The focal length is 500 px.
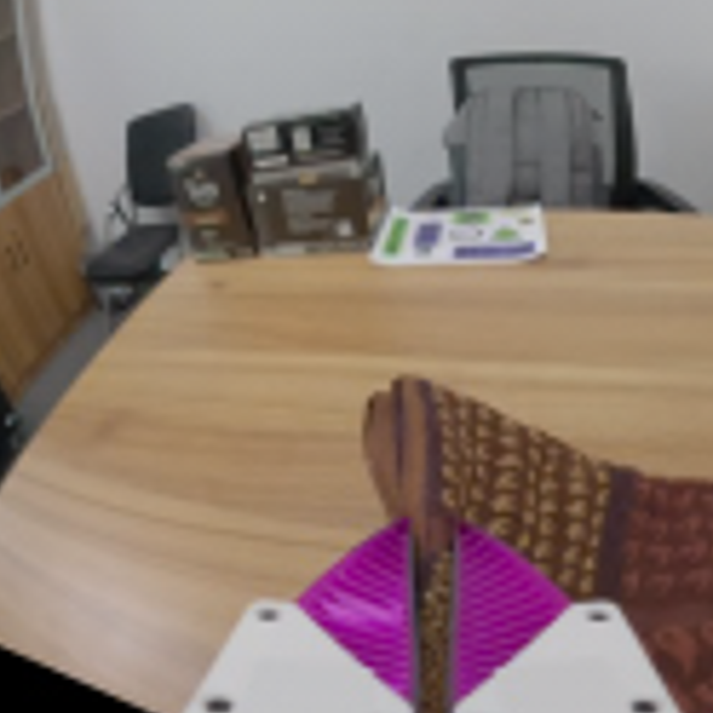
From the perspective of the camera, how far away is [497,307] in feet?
1.465

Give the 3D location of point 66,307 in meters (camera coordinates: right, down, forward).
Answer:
(-1.399, -0.208, 2.091)

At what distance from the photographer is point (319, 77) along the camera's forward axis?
1.500 m

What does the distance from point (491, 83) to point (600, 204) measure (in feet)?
1.205

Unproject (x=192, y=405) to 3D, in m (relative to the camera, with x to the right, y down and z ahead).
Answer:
(-0.144, 0.043, 0.422)

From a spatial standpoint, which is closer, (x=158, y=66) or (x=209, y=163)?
(x=209, y=163)

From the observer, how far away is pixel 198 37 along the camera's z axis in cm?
148.3

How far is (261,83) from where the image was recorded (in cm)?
155.7

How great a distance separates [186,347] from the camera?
19.41 inches

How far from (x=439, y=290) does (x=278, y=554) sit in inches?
11.79

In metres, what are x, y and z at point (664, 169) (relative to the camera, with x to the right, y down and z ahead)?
(1.000, -0.622, 1.357)

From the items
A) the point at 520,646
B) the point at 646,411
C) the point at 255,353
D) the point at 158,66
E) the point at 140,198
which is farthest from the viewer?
the point at 140,198

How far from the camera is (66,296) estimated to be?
2.078 metres

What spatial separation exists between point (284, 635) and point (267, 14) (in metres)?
1.787

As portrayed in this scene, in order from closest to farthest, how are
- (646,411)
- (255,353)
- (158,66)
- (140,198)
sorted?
1. (646,411)
2. (255,353)
3. (158,66)
4. (140,198)

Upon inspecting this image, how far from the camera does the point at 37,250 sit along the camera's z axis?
1858 millimetres

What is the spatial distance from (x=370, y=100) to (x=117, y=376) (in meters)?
1.373

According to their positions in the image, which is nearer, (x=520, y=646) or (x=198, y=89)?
(x=520, y=646)

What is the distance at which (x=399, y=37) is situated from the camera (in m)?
1.351

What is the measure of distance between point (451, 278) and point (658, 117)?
4.354ft

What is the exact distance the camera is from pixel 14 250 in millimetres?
1717

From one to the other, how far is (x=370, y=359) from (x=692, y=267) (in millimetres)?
350

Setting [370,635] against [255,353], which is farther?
[255,353]
